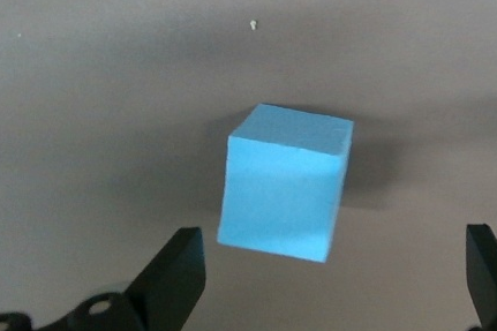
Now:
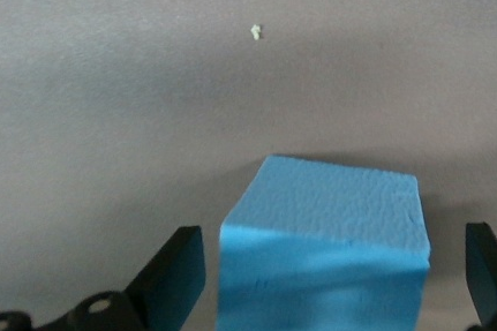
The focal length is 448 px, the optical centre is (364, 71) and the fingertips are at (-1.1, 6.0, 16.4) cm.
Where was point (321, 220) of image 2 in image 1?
[285, 138]
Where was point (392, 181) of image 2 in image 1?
[336, 123]
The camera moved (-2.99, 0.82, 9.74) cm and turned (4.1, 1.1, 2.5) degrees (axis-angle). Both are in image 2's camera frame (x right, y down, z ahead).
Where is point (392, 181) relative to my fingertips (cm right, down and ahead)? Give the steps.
Match in image 1: (336, 123)
Lens distortion: small
With the camera's turn undone = (336, 123) rotated by (-4.1, -1.1, -2.5) degrees = (330, 157)
Parallax in x = 330 - 392 = -62 px
Pixels from centre = 330 - 364 = -34 px
Depth = (focal length × move right - pixels from centre × move ahead) / parallax = (448 × (-2.99) - (-34) × 9.74) / (-62) = (-1339.52 - (-331.16)) / (-62) = -1008.36 / (-62) = 16.3 cm
Right of the camera = (x - centre x) × depth / focal length = (392 - 364) × 16.3 / 448 = 1.0 cm
Down from the camera = (y - centre y) × depth / focal length = (181 - 71) × 16.3 / 448 = 4.0 cm
Offset = (right, down, depth) - fingertips = (1.0, 4.0, 16.3) - (-1.1, 6.0, 16.4) = (2.1, -2.0, -0.1) cm
Between the fingers? no
